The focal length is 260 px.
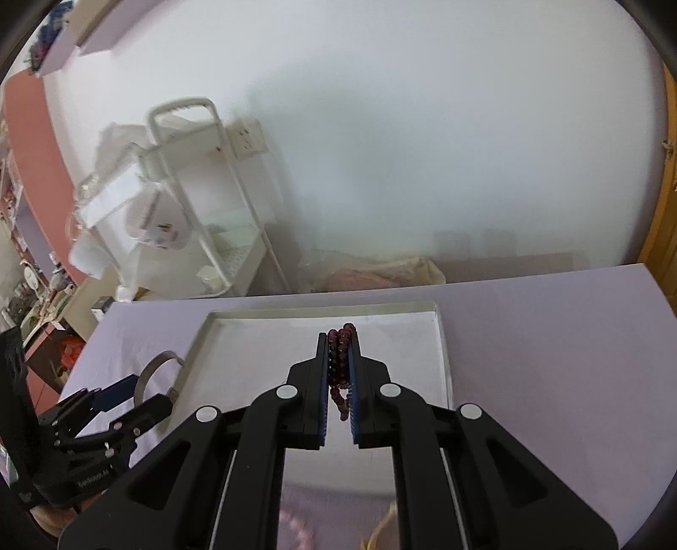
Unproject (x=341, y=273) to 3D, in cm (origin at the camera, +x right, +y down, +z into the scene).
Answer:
(0.9, -0.3, 70.6)

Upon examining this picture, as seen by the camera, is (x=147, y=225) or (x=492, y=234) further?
(x=492, y=234)

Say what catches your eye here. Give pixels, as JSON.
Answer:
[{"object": "floppy dark bead strand", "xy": [339, 339]}]

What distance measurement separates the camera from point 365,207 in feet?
2.077

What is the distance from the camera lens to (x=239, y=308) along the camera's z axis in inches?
12.90

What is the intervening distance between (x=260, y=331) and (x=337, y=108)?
1.545 feet

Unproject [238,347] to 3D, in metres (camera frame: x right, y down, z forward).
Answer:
(-0.124, 0.091, 0.300)

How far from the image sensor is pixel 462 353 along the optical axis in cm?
23.3

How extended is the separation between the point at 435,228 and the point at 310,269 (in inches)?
14.63

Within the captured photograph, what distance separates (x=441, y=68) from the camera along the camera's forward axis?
1.240 ft

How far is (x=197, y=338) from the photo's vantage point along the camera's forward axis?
30.3cm

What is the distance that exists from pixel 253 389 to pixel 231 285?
0.943ft

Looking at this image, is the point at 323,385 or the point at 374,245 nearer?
the point at 323,385

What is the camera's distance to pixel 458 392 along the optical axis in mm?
204

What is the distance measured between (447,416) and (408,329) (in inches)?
8.00

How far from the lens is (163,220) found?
326 mm

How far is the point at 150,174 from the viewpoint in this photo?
1.030ft

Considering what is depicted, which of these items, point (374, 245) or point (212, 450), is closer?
point (212, 450)
